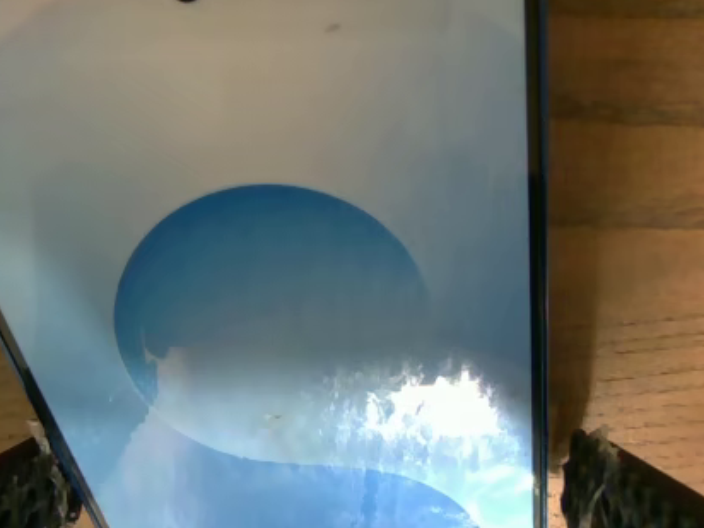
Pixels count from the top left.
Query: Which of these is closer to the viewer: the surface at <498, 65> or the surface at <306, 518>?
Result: The surface at <498, 65>.
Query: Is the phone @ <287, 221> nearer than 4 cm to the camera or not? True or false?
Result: False.
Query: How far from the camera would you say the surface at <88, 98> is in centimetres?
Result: 7 cm.
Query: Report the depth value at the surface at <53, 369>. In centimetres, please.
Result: 8 cm.
